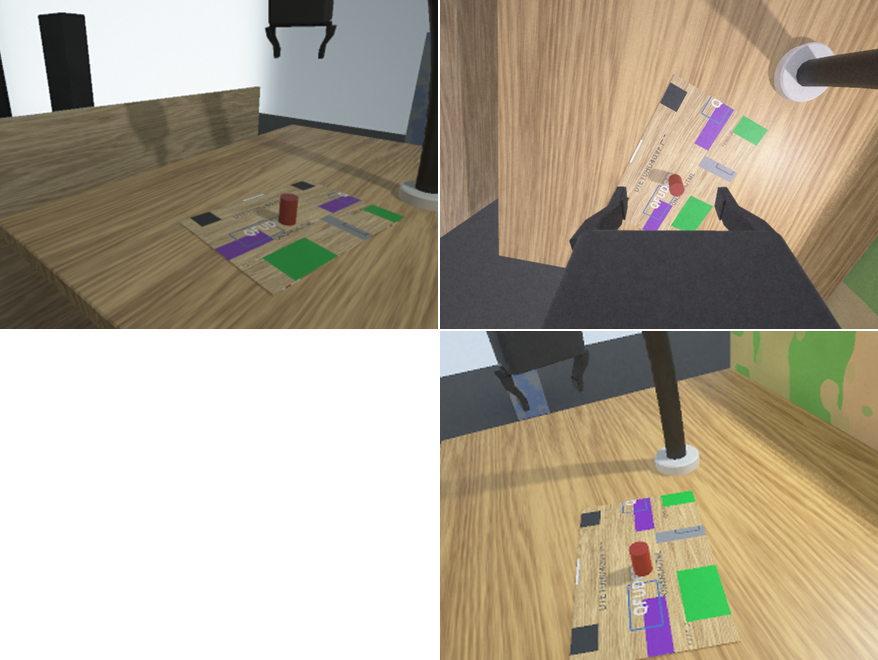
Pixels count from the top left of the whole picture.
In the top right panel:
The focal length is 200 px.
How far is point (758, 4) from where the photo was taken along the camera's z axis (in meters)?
0.32

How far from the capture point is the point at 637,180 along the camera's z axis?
0.42 metres

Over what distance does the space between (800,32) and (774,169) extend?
0.24 metres

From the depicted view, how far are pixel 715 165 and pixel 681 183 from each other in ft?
0.28

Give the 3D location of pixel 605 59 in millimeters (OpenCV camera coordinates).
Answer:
(-91, -177, 340)

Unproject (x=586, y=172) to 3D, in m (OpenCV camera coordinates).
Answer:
(-0.149, 0.016, 0.411)

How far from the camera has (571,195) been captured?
42.9 cm

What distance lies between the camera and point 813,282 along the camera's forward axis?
1.725 ft

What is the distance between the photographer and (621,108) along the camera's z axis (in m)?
0.37

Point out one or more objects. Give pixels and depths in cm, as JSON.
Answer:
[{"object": "cylinder", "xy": [675, 185], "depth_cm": 37.4}]

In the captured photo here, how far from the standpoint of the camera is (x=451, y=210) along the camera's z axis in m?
0.51

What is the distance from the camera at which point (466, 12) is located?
42.7 centimetres

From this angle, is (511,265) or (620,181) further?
(511,265)

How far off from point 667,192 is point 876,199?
0.46 m

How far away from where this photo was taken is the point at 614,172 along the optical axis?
1.352 ft

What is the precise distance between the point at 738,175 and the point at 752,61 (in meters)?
0.21

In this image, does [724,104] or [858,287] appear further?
[858,287]

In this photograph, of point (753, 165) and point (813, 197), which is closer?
point (753, 165)
